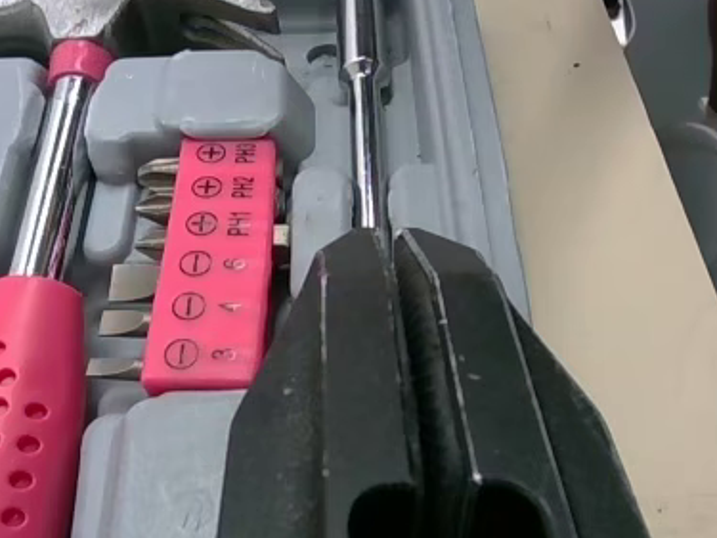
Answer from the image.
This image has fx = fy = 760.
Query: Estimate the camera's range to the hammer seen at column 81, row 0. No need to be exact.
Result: 6 inches
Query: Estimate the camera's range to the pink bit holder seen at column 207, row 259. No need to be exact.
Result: 4 inches
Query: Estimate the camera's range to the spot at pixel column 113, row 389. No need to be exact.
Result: 4 inches
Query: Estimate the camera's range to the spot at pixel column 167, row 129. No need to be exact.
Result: 5 inches
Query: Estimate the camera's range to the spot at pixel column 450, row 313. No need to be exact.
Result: 3 inches
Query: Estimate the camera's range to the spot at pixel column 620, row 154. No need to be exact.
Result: 6 inches
